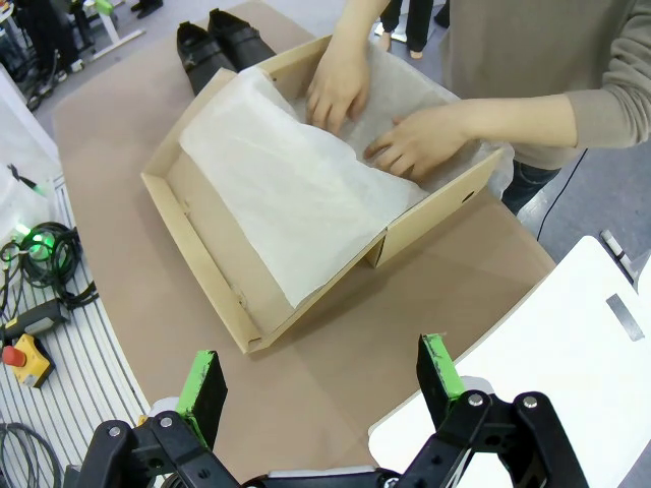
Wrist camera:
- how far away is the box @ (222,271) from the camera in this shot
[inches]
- Around 20.9 in
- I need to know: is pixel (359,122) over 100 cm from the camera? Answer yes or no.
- No
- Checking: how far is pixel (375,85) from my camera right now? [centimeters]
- Around 49.6 cm
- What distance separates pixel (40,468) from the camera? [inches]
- Around 19.9 in
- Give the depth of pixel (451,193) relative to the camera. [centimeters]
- Around 41.5 cm
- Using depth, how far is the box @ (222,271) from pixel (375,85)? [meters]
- Around 0.353 m
